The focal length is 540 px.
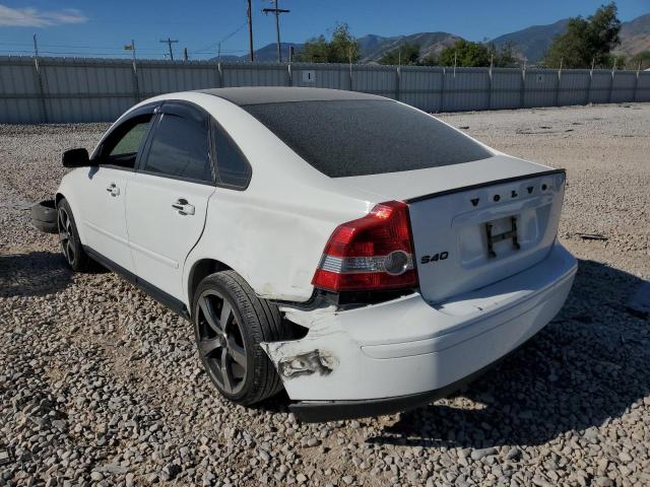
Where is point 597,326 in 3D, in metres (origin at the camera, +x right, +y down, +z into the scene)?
(1.81, 0.55, 3.59)

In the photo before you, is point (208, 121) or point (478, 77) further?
point (478, 77)

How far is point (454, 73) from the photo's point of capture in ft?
108

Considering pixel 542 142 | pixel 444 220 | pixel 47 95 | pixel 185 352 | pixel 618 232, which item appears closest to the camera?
pixel 444 220

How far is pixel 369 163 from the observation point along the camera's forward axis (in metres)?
2.57

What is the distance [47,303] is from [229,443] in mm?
2366

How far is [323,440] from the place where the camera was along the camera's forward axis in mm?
2570

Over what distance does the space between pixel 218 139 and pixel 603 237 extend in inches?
171

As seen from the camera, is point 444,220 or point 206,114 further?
point 206,114

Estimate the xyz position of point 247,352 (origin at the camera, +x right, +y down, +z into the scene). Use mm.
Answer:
(-361, 507, 2508)

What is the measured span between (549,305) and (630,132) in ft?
56.5

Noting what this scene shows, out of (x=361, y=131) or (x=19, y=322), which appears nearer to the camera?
(x=361, y=131)

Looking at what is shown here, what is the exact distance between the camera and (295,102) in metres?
3.12

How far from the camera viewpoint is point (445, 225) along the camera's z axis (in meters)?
2.23

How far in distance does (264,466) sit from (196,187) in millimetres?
1445

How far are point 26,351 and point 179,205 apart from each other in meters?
1.47

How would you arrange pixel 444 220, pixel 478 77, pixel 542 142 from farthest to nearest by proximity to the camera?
pixel 478 77, pixel 542 142, pixel 444 220

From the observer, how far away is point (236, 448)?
8.22ft

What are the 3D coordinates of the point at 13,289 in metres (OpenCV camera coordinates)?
(-2.53, 0.38, 4.39)

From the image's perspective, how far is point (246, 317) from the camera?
246 cm

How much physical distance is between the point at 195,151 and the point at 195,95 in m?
0.42

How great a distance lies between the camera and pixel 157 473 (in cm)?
235

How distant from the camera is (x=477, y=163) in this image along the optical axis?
2811 millimetres
